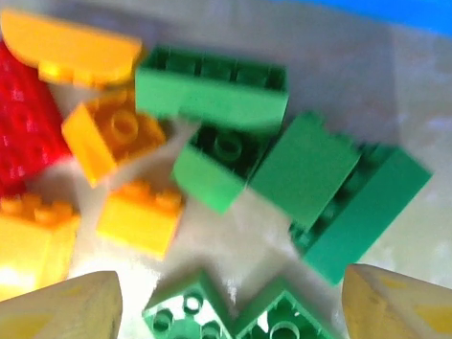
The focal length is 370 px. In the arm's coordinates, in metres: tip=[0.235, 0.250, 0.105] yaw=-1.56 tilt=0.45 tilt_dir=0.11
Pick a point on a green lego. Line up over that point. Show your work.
Green lego: pixel (187, 318)
Going straight down, the gripper lands at: (240, 215)
Offset right in the picture ≈ -0.024 m
Offset up in the picture ≈ -0.043 m
Picture right, in the arm's axes = (cos(yaw), sin(yaw)) = (cos(-1.56), sin(-1.56)) = (0.011, -1.000)
Picture up, in the arm's axes = (-sin(yaw), cos(yaw)) = (1.000, 0.011)
Move = offset right * picture right + offset up * picture up = -0.024 * (0.011, -1.000) + (-0.043) * (1.000, 0.011) = (-0.043, 0.024) m
Goal = tip + move = (0.235, 0.250) + (-0.043, 0.024) = (0.192, 0.274) m
Distance to move = sqrt((-0.043)^2 + 0.024^2) = 0.049 m
Already lined up (within 0.02 m)? 0.049 >= 0.02, so no
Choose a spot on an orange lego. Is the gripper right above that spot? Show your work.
Orange lego: pixel (25, 239)
Going straight down, the gripper lands at: (240, 215)
Offset right in the picture ≈ -0.091 m
Offset up in the picture ≈ -0.003 m
Picture right, in the arm's axes = (cos(yaw), sin(yaw)) = (cos(-1.56), sin(-1.56)) = (0.011, -1.000)
Picture up, in the arm's axes = (-sin(yaw), cos(yaw)) = (1.000, 0.011)
Move = offset right * picture right + offset up * picture up = -0.091 * (0.011, -1.000) + (-0.003) * (1.000, 0.011) = (-0.004, 0.091) m
Goal = tip + move = (0.235, 0.250) + (-0.004, 0.091) = (0.231, 0.341) m
Distance to move = sqrt((-0.004)^2 + 0.091^2) = 0.091 m
Lined up (within 0.02 m)? 0.091 >= 0.02, so no
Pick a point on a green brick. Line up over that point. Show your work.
Green brick: pixel (232, 93)
Going straight down, the gripper lands at: (240, 215)
Offset right in the picture ≈ 0.000 m
Offset up in the picture ≈ 0.057 m
Picture right, in the arm's axes = (cos(yaw), sin(yaw)) = (cos(-1.56), sin(-1.56)) = (0.011, -1.000)
Picture up, in the arm's axes = (-sin(yaw), cos(yaw)) = (1.000, 0.011)
Move = offset right * picture right + offset up * picture up = 0.000 * (0.011, -1.000) + 0.057 * (1.000, 0.011) = (0.057, 0.001) m
Goal = tip + move = (0.235, 0.250) + (0.057, 0.001) = (0.292, 0.251) m
Distance to move = sqrt(0.057^2 + 0.001^2) = 0.057 m
Already lined up (within 0.02 m)? 0.057 >= 0.02, so no
